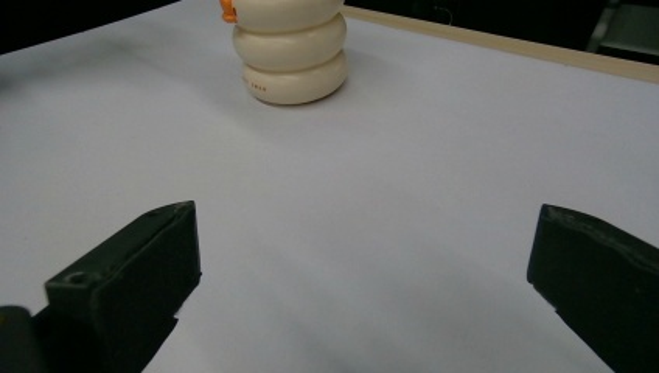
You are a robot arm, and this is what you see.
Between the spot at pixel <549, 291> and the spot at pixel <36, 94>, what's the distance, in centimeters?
48.9
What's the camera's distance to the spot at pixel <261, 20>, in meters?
0.256
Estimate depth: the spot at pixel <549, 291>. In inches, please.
3.2
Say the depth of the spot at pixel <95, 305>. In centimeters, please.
5.5
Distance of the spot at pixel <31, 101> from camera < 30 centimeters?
No.
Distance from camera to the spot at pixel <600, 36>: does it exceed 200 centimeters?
No.
